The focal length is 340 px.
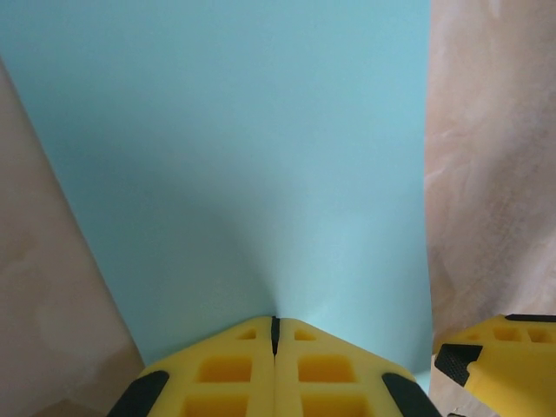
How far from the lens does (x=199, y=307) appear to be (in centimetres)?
7.9

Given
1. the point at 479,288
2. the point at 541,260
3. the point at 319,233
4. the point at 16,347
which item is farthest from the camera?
the point at 541,260

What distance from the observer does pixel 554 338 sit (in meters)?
0.142

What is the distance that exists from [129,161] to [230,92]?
0.077 feet

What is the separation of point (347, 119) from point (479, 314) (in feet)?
0.487

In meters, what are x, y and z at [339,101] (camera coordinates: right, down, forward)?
(0.016, -0.027, 0.082)

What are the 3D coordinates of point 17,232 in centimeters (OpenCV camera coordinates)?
(-4.1, 0.3, 5.5)

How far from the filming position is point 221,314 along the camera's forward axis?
0.273 ft

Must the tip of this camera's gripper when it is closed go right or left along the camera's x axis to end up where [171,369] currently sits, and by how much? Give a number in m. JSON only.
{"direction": "left", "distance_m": 0.020}

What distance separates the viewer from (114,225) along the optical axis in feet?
0.206

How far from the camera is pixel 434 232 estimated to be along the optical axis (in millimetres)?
126

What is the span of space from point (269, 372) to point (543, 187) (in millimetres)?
178

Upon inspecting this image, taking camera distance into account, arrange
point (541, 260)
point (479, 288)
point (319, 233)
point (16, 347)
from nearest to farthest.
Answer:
point (16, 347)
point (319, 233)
point (479, 288)
point (541, 260)

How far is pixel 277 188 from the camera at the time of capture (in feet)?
0.265

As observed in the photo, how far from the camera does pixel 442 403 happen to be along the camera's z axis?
189mm

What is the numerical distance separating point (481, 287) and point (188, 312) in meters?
0.151

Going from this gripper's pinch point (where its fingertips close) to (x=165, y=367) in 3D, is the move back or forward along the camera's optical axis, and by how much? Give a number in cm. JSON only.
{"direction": "back", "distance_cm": 2.8}

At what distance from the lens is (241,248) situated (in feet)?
0.263

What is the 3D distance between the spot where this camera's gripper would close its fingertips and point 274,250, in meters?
0.026

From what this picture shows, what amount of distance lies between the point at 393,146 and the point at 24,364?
0.100 meters

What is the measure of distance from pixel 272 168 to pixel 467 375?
14.0cm

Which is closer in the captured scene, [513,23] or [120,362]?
[120,362]

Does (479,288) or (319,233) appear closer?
(319,233)

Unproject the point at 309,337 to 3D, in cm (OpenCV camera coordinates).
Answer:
(0.9, 2.9, 7.9)

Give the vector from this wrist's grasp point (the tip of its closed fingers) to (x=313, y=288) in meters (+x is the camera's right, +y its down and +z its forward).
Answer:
(0.011, -0.012, 0.005)

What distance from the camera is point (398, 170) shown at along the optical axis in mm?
103

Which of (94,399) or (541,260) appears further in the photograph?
(541,260)
